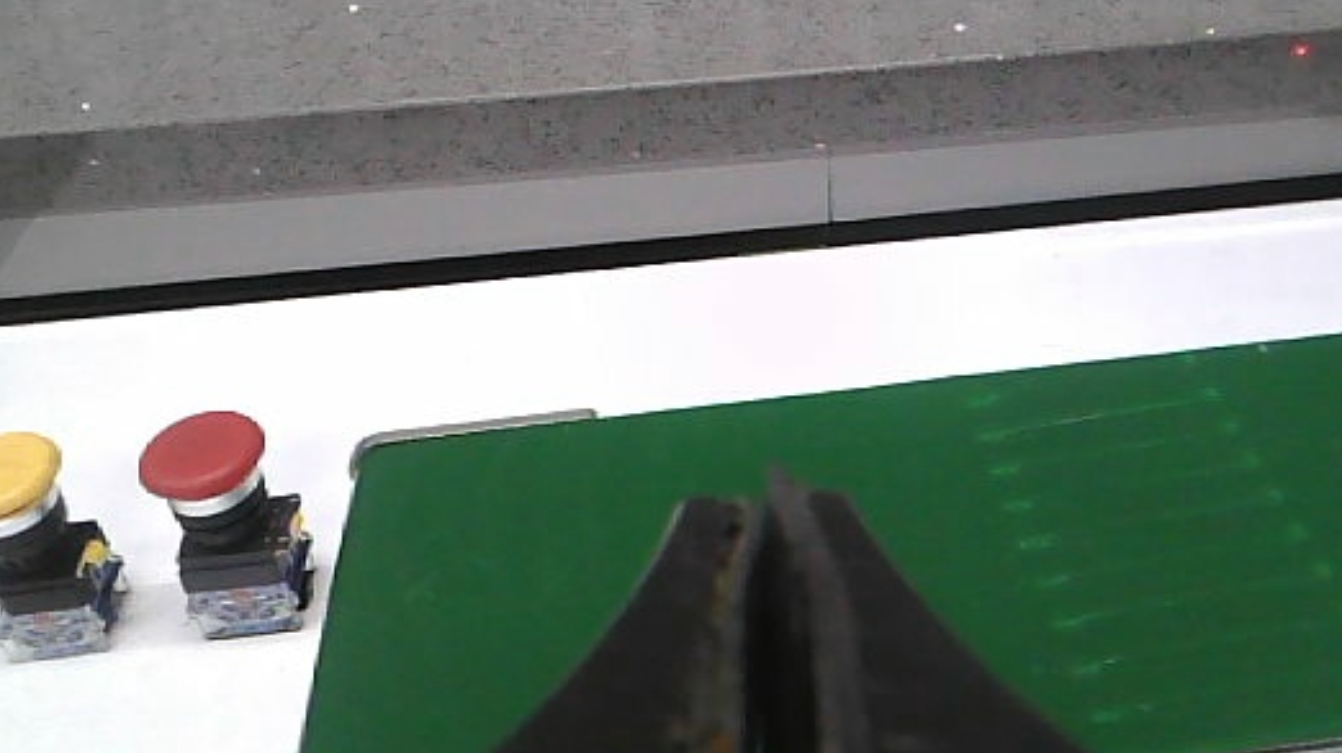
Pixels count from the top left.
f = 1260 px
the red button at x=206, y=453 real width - 0.04m
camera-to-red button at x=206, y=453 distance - 0.41m
